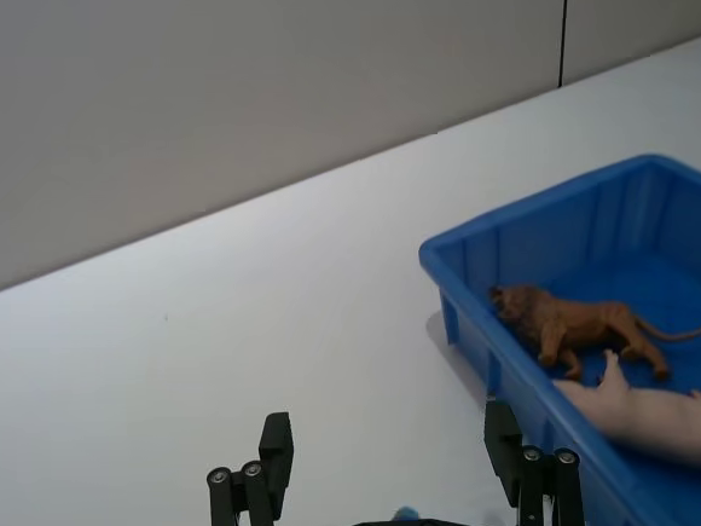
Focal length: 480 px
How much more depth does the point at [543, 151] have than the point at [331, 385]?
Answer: 16.5 centimeters.
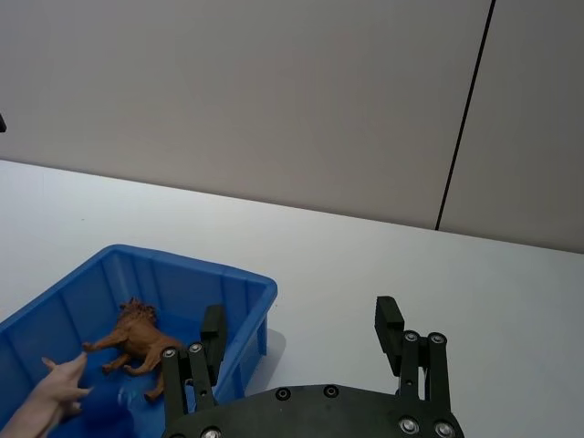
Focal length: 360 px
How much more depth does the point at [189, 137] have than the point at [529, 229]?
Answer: 8.8 centimeters.
